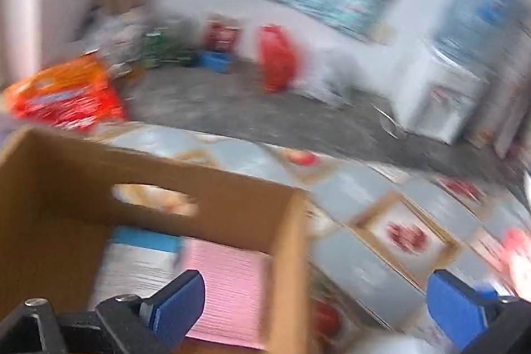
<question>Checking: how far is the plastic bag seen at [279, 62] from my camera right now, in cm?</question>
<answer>171.0</answer>
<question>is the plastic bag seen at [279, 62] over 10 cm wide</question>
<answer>yes</answer>
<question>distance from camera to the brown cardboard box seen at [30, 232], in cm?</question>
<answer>35.7</answer>
